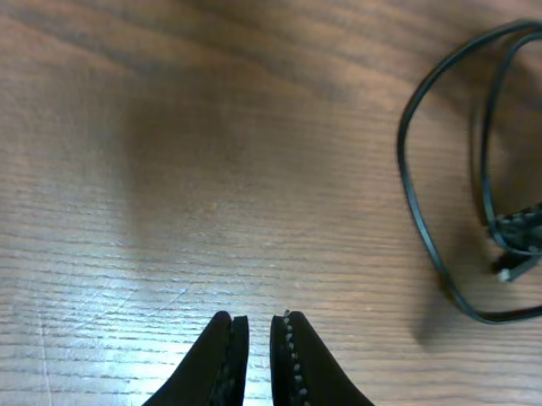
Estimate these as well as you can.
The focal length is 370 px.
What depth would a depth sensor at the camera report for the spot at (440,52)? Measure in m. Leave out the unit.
0.196
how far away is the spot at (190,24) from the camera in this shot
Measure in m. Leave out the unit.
0.163
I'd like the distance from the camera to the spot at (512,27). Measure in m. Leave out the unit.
0.207
